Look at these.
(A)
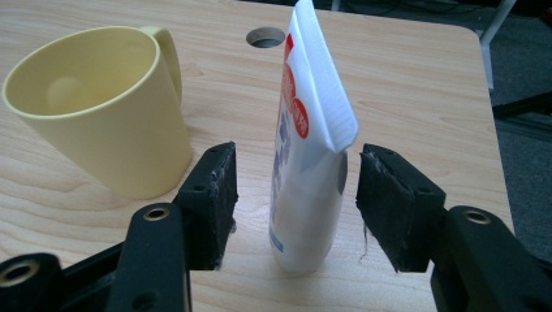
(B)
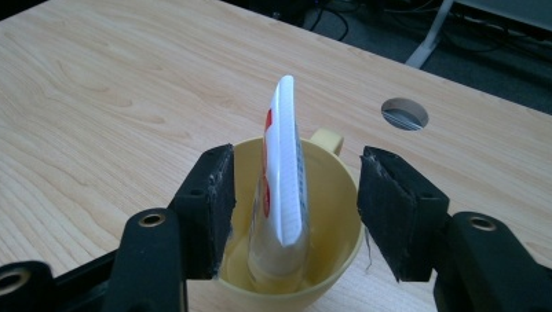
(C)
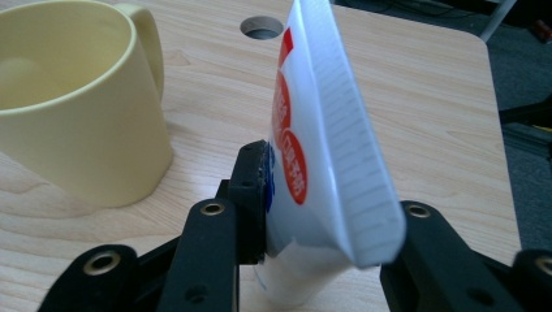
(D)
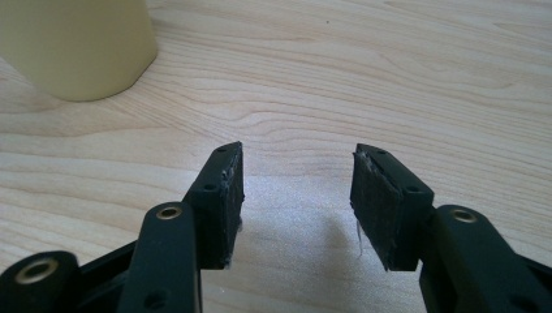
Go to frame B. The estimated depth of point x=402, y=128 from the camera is 12.3 inches.
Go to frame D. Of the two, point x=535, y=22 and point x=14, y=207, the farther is point x=535, y=22.
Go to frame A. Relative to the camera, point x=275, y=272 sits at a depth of 7.4 inches.
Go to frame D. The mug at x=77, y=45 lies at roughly 5.0 inches from the camera.
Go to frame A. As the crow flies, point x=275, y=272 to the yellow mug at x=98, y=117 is 5.5 inches.
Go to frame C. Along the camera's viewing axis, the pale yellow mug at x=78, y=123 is 4.8 inches out.
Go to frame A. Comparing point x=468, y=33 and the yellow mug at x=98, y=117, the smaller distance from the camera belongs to the yellow mug at x=98, y=117.
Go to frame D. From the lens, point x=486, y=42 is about 7.3 inches away.
